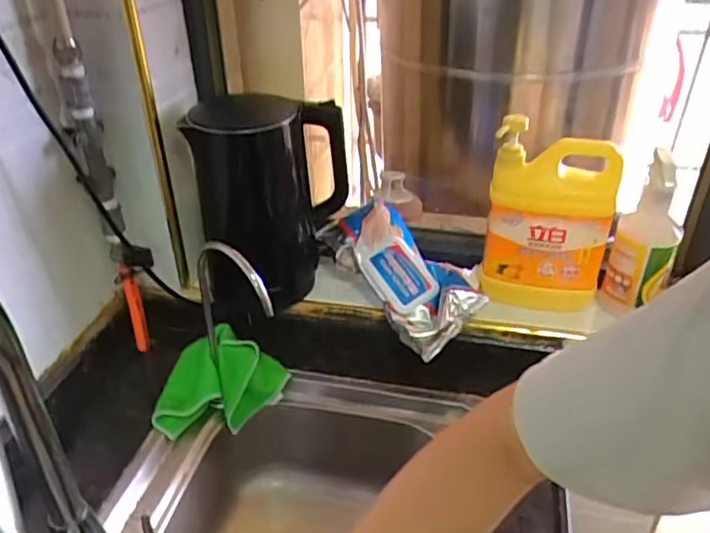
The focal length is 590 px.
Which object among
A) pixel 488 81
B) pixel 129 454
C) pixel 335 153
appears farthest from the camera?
pixel 488 81

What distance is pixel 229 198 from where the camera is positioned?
0.819 m

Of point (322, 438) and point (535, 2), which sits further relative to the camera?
point (535, 2)

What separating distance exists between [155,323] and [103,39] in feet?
1.298

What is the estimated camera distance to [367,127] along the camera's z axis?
2.359m

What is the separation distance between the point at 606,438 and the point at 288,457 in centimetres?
59.7

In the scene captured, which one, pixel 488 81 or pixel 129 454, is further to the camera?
pixel 488 81

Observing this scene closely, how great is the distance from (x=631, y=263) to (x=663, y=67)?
56.9 cm

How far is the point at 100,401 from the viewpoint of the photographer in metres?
0.742

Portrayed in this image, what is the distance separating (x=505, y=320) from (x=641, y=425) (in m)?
0.516

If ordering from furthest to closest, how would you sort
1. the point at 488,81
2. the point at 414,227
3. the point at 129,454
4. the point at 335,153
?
the point at 488,81, the point at 414,227, the point at 335,153, the point at 129,454

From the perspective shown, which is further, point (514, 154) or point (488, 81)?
point (488, 81)

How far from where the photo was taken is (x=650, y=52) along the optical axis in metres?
1.044

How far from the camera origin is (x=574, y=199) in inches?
29.00

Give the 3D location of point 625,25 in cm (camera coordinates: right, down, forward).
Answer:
(45.4, -40.3, 99.4)

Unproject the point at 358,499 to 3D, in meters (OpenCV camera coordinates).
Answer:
(0.004, 0.326, 0.830)

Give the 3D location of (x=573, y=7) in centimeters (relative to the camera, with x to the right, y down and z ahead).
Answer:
(36.7, -43.5, 99.8)

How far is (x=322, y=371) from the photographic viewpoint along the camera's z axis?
836 mm

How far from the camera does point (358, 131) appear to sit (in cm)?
230.3

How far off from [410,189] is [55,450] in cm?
72.6

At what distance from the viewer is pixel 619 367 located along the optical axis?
31.1cm

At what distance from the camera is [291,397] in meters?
0.791

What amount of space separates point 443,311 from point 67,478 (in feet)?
1.477
